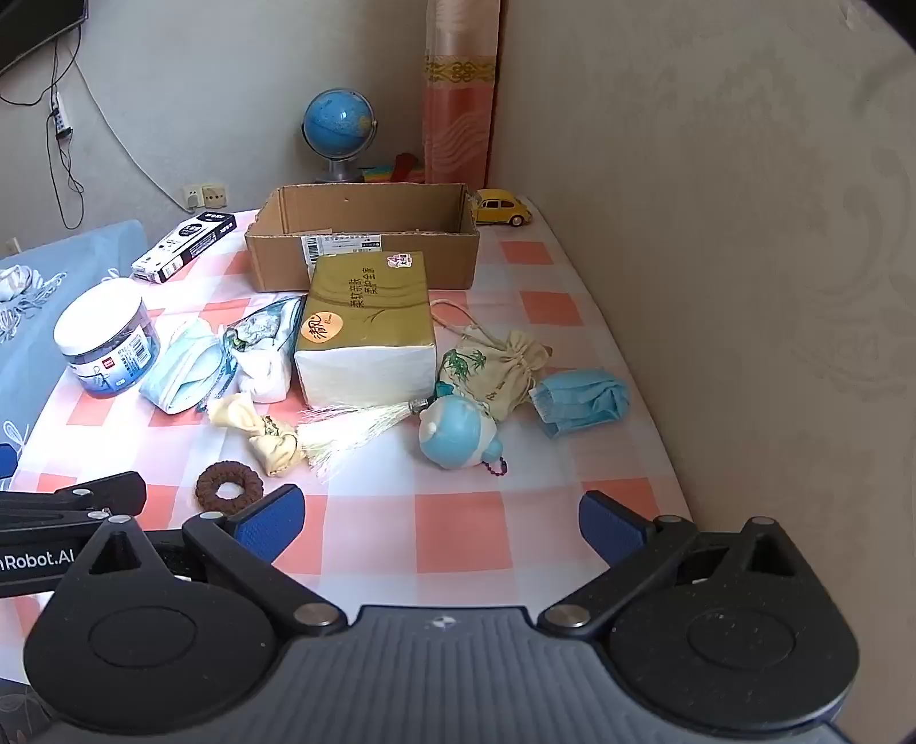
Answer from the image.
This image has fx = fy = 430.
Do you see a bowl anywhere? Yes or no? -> No
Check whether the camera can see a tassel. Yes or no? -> Yes
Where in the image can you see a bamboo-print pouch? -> (493, 367)
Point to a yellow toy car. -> (502, 209)
